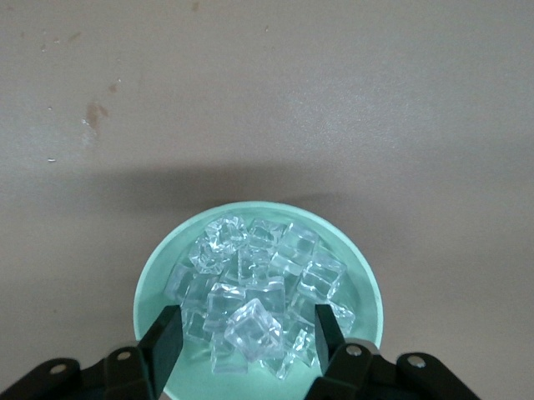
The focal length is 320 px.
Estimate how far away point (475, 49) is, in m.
0.199
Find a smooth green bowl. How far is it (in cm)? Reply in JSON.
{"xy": [192, 381], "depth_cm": 19.7}
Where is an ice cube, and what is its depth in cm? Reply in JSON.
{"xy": [323, 272], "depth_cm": 19.2}
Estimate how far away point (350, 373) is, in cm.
9.9
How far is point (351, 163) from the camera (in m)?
0.212
